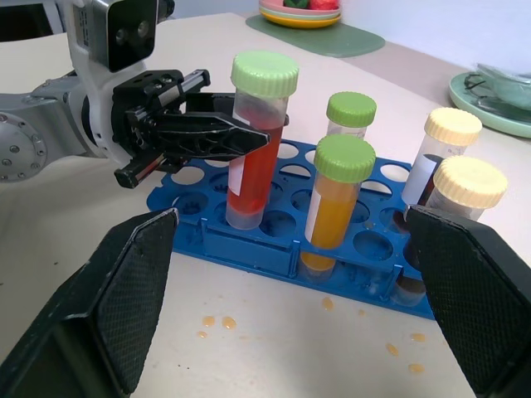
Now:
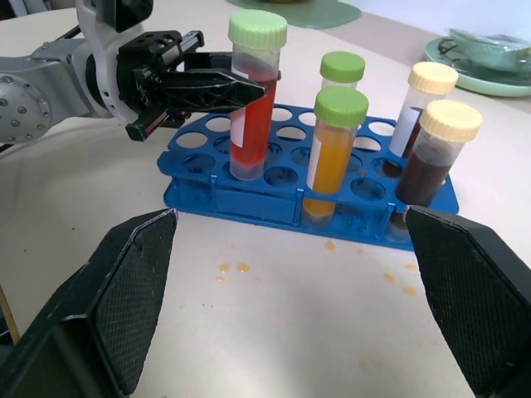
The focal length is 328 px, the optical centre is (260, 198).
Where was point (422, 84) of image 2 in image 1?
[440, 133]
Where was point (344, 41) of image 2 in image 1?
[365, 70]
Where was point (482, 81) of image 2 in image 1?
[510, 121]
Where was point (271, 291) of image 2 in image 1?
[256, 354]
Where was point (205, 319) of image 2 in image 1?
[179, 383]
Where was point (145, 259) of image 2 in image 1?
on the gripper
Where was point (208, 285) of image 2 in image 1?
[188, 341]
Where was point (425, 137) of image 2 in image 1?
[439, 198]
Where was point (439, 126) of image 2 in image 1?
[455, 188]
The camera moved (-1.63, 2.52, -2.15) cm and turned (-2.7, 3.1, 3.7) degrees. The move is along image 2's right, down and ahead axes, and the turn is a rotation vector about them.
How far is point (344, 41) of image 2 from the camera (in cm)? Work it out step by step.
In image 1: (365, 70)
Lens distortion: small
Corrected for the turn = (365, 70) rotated by (2.7, -3.1, -3.7) degrees = (339, 48)
Disparity in y = 48 - 41 = 7 px, too small to triangulate
Depth by eye ≈ 61.0 cm
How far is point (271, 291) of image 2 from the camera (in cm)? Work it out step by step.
In image 1: (256, 354)
Lens distortion: small
Corrected for the turn = (256, 354) rotated by (2.7, -3.1, -3.7) degrees = (248, 336)
Disparity in y = 336 - 291 = 45 px
Pixels from centre = 336 - 198 = 138 px
Depth = (focal length * move down - pixels from centre * move ahead) / disparity = (328 * 2.52 - 138 * (-2.15)) / 45 = (826.56 - (-296.7)) / 45 = 1123.26 / 45 = 25.0 cm
